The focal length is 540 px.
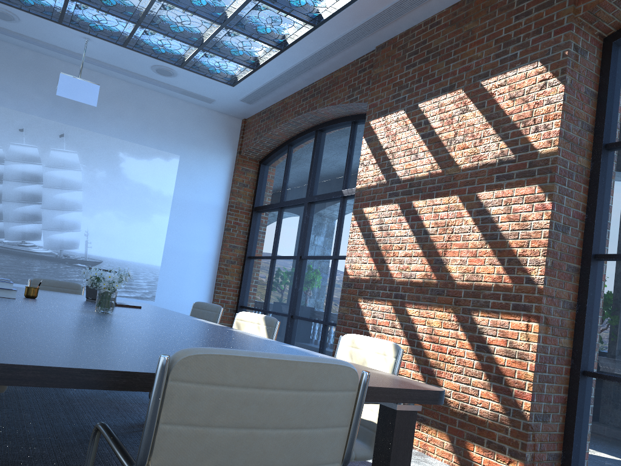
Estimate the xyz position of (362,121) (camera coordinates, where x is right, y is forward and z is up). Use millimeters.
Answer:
(658, 6823, 1685)

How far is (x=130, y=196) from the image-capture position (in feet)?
27.0

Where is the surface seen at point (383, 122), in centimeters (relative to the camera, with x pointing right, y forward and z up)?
(77, 563, 138)

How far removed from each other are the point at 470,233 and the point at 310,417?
334 cm

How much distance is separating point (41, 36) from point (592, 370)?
7376 mm

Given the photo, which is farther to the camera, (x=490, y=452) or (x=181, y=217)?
(x=181, y=217)

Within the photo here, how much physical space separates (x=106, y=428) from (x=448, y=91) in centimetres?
432

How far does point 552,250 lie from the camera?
3737mm

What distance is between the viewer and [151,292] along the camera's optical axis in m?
8.38

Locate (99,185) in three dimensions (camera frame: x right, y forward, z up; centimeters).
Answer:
(-314, 799, 102)

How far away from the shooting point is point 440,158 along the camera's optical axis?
478 cm

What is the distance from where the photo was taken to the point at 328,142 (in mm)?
7508

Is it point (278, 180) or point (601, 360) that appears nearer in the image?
point (601, 360)

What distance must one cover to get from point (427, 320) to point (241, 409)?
3.56 meters

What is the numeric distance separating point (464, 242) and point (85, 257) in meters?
5.77

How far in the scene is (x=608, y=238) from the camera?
12.6ft

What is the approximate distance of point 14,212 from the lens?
743 cm

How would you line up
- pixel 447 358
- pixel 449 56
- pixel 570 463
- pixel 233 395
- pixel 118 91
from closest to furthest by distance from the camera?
1. pixel 233 395
2. pixel 570 463
3. pixel 447 358
4. pixel 449 56
5. pixel 118 91

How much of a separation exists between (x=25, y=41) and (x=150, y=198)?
267 cm

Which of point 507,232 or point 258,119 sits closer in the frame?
point 507,232

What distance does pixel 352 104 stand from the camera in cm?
638

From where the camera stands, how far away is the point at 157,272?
8.43m

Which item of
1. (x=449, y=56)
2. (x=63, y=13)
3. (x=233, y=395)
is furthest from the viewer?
(x=63, y=13)
